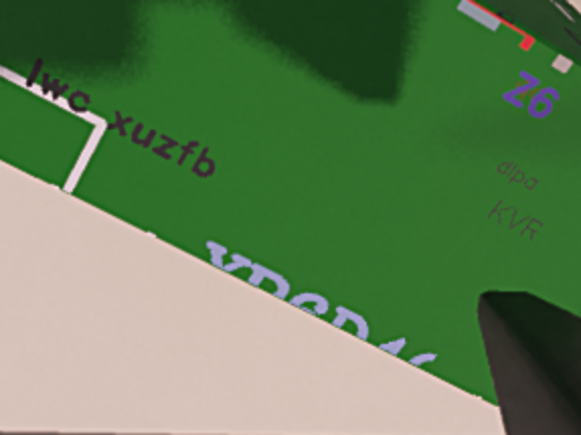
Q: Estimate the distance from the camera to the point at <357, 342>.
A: I'd estimate 11.2 inches.
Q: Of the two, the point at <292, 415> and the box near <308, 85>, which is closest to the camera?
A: It looks like the box near <308, 85> is nearer.
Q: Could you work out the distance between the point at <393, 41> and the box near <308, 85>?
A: roughly 0.6 inches
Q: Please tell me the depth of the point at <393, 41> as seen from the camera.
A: Roughly 5.3 inches from the viewpoint.
